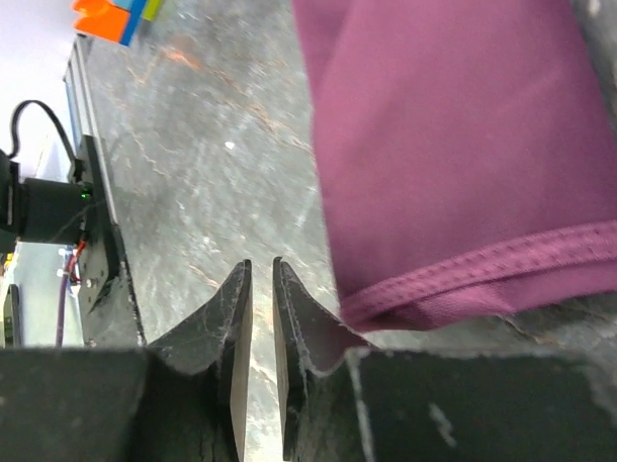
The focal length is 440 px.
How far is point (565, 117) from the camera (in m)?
0.105
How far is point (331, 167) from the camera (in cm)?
15.4
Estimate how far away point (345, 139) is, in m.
0.150
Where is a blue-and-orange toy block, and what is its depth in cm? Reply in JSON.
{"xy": [106, 21], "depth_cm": 37.3}
